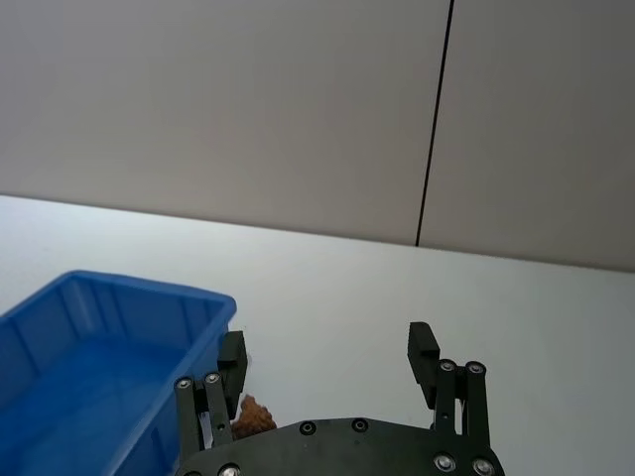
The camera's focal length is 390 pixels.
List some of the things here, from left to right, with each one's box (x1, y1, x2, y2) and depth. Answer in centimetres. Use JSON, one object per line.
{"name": "blue plastic bin", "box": [0, 272, 236, 476], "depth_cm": 36.4}
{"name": "brown textured object", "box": [231, 395, 277, 439], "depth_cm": 24.0}

